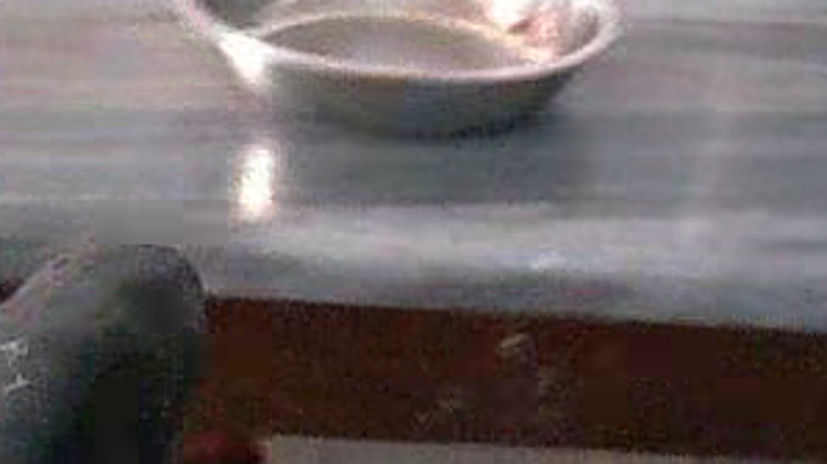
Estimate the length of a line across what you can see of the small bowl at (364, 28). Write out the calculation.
Actual size ≈ 13.0 cm
Edge pixels: (183, 10), (605, 52)
Size in the image = √((605 - 183)² + (52 - 10)²) = 424 px
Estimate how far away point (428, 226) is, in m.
0.306
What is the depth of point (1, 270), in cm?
28.7
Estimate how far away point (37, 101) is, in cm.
34.4
